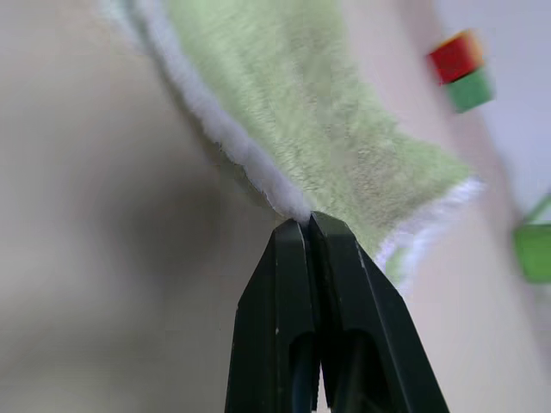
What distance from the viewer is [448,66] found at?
37.9 cm

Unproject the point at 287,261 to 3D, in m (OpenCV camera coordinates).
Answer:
(0.003, 0.011, 0.069)

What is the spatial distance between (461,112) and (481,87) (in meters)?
0.033

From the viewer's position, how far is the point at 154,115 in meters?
0.104

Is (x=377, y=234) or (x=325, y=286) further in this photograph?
(x=377, y=234)

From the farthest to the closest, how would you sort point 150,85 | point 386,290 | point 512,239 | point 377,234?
point 512,239 > point 377,234 > point 150,85 > point 386,290

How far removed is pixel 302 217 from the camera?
0.088 meters

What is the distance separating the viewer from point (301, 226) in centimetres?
8.7

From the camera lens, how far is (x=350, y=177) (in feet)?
0.487

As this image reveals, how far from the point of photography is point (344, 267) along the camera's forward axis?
6.7 cm

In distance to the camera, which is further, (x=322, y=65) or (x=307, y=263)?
(x=322, y=65)

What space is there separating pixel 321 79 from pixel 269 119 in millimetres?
52

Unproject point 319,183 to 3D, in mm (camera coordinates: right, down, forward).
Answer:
(19, -9, 135)

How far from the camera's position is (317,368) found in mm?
64

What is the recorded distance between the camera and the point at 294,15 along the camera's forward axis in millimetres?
168

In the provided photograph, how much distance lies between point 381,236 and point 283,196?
2.79 inches

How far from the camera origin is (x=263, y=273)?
0.227ft

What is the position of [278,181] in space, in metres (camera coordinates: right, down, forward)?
(0.002, -0.007, 0.095)

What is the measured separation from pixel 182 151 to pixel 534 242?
0.445m

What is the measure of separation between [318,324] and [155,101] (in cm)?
8.3

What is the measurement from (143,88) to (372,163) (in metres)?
0.103

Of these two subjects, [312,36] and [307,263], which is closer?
[307,263]

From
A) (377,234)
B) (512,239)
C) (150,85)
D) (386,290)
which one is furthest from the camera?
(512,239)
